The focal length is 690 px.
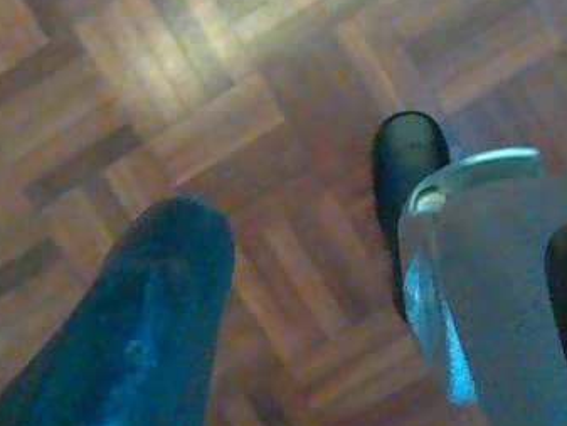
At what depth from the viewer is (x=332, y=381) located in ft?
2.188

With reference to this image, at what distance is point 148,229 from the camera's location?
3.48 inches

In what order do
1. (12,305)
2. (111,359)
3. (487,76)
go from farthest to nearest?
(12,305)
(487,76)
(111,359)

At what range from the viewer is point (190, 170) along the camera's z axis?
25.65 inches

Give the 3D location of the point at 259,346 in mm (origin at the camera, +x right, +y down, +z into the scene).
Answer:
(-22, 128, 670)

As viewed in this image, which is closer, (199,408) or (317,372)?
(199,408)

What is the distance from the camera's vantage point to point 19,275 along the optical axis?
26.99 inches

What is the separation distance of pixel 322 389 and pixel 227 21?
1.181 feet

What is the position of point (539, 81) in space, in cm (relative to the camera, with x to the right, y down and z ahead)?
(23.2, -12.0, 60.5)

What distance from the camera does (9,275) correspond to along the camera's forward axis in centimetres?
68.7

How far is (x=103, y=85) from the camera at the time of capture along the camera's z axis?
25.55 inches

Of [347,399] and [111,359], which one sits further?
[347,399]

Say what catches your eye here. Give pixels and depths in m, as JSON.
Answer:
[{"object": "black feet", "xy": [409, 164], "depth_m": 0.583}]

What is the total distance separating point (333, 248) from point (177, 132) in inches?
7.15

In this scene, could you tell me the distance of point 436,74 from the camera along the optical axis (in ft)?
2.011

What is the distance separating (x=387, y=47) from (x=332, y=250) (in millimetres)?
194

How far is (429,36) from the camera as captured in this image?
0.609m

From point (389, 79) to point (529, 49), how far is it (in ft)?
0.425
